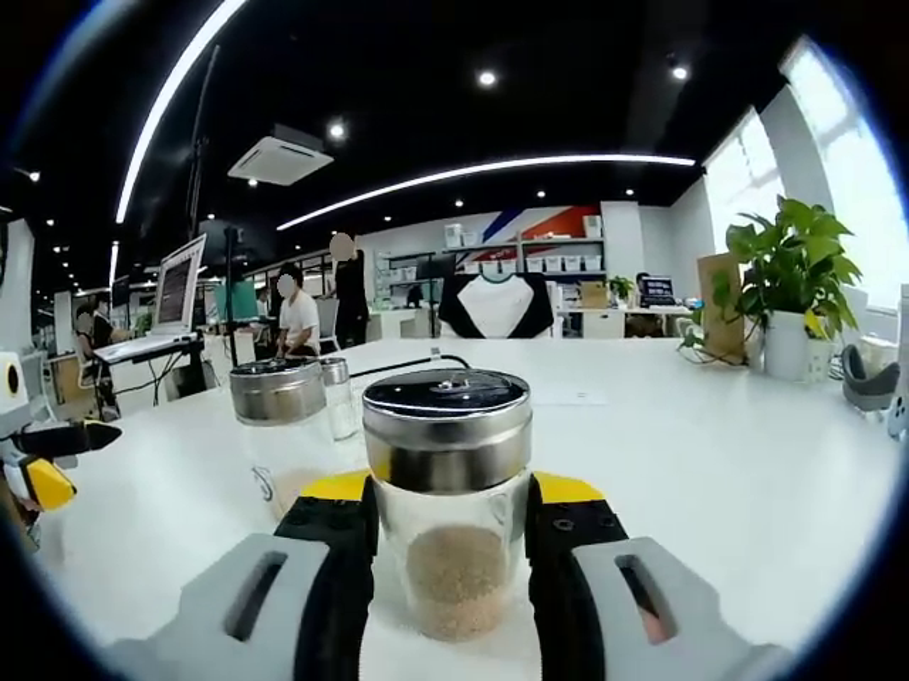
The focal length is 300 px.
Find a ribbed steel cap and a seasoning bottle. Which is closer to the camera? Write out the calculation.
Ribbed steel cap: pixel (446, 429), depth ~ 7.2 cm
Seasoning bottle: pixel (335, 376), depth ~ 29.8 cm
Depths: 7.2 < 29.8
Closer: ribbed steel cap
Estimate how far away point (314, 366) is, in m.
0.142
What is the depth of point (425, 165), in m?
3.718
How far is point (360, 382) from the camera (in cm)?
55.1
